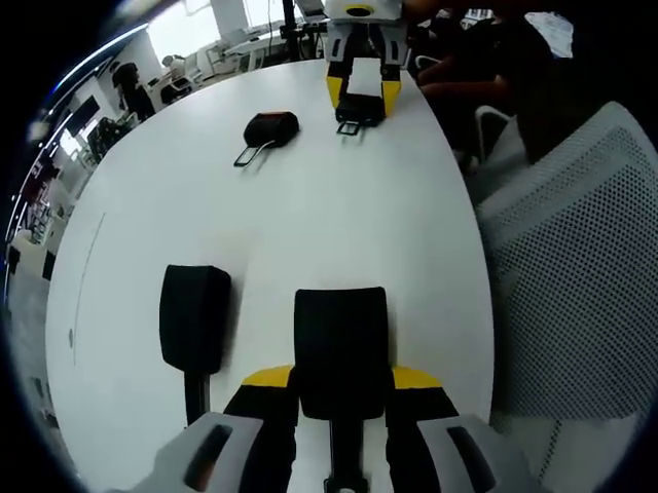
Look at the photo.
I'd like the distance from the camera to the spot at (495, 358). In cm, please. It's about 13.3 centimeters away.
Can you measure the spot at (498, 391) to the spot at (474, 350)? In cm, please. I get 5.8 centimeters.
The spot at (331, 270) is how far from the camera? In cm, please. The camera is 14.7 centimeters from the spot at (331, 270).
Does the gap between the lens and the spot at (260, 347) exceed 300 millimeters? no
